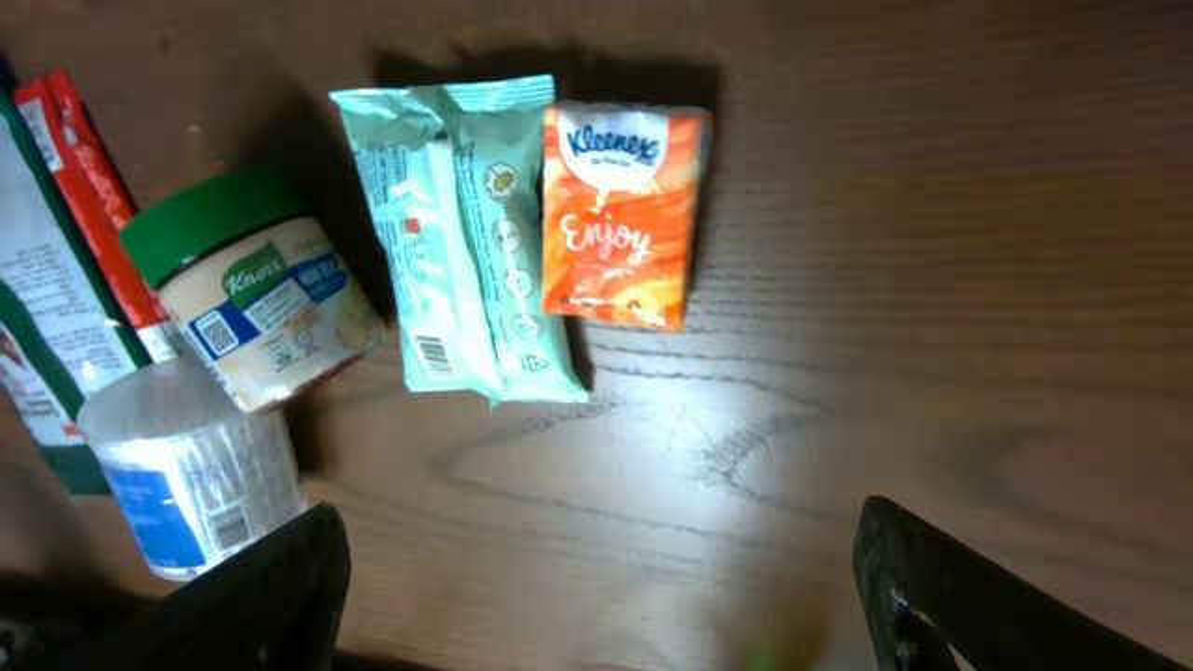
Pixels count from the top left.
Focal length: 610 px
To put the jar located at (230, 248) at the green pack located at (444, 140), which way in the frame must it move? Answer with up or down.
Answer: Up.
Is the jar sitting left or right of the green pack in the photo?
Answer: Left.
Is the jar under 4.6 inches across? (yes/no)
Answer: Yes.
